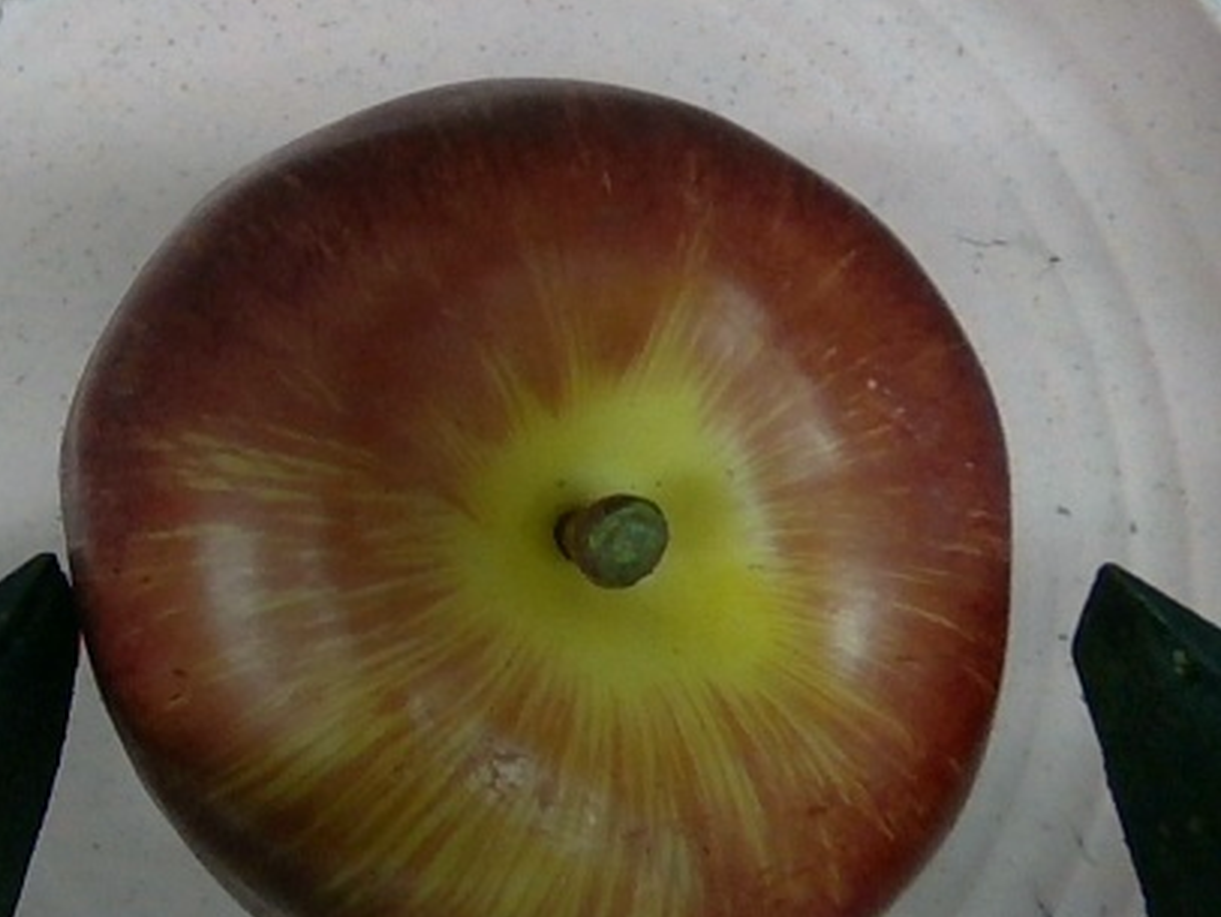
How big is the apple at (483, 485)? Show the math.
True span ~ 7.0 cm
Endpoints: (203, 205), (892, 894)
Span in pixels = sqrt((892 - 203)**2 + (894 - 205)**2) = 974 px
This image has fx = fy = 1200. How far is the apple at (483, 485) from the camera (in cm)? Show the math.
Depth = focal length * true span / span in pixels = 1200 * 7.0 / 974 = 8.6 cm
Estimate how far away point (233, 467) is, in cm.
7.9
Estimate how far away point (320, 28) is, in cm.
15.9
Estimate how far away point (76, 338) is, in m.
0.148
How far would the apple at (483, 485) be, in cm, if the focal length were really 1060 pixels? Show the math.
Depth = focal length * true span / span in pixels = 1060 * 7.0 / 974 = 7.6 cm
